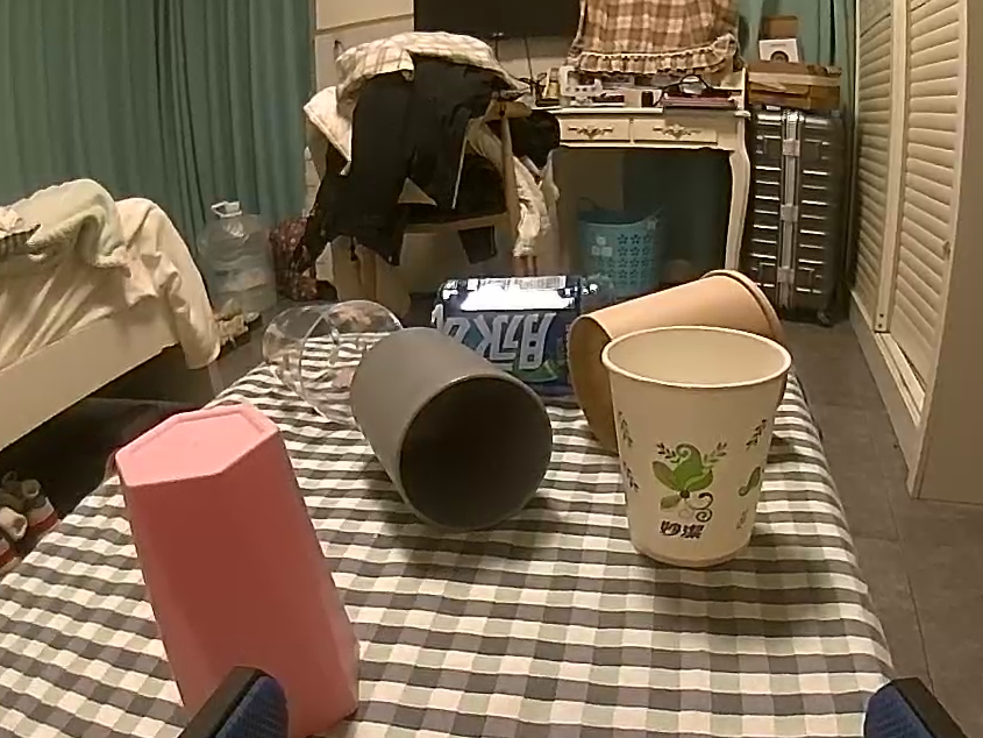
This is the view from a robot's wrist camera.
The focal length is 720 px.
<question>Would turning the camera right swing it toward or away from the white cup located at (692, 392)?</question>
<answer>Toward.</answer>
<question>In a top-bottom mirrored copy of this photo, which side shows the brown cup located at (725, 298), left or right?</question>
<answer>Right.</answer>
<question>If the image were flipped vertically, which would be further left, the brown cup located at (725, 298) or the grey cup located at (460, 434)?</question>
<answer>The grey cup.</answer>
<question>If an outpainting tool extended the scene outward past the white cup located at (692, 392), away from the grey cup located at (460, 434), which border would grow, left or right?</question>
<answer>Right.</answer>
